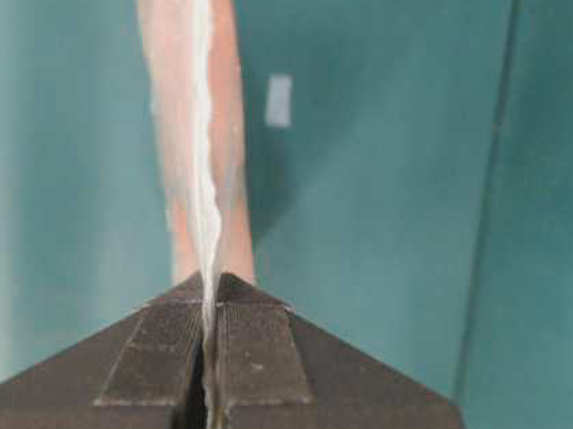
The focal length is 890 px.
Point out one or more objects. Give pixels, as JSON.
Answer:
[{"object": "bag", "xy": [198, 131]}]

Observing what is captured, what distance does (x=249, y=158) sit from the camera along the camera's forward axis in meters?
0.343

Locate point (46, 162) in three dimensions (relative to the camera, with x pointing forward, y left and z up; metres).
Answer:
(0.334, 0.091, 0.020)

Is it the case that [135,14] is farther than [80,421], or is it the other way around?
[135,14]

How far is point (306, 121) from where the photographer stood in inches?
13.55

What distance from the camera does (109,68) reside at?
32.9 centimetres

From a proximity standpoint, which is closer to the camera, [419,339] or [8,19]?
[8,19]

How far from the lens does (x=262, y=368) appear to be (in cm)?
10.2

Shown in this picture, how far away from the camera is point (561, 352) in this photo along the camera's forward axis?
383mm

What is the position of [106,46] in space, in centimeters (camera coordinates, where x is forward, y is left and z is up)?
(32.7, 6.6, 6.2)

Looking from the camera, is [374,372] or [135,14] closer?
[374,372]

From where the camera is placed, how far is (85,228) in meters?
0.342

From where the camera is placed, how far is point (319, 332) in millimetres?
117

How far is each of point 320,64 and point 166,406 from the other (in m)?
0.260

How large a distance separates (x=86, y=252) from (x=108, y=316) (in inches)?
1.11

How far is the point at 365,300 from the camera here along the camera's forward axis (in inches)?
14.36

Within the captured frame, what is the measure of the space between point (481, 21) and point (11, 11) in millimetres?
174

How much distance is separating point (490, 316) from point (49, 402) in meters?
0.306
